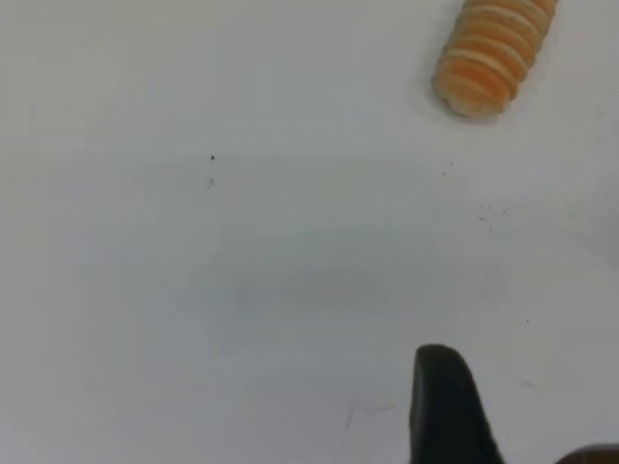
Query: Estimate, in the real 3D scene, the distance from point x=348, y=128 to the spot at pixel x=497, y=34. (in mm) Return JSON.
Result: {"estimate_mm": 123}
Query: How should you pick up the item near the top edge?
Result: I should move so all of it is in view, then grip it gently across its narrower side in case it is soft.
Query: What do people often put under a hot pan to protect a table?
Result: A trivet
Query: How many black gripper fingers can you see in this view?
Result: I can see one black finger, at the bottom edge.
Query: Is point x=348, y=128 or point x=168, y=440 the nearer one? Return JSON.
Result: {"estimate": "point x=168, y=440"}
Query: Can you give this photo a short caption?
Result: An orange ridged object lies near the top of a mostly bare, pale, slightly marked surface, with a black gripper finger below.
